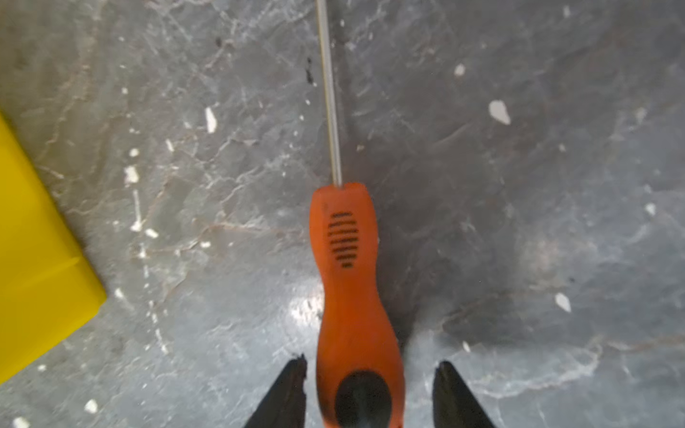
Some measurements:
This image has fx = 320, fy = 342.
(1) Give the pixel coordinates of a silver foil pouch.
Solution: not in this picture
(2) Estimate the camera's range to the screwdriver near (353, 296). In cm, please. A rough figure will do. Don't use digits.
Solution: nine centimetres
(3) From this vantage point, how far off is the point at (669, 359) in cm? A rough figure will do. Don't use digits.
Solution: nine centimetres
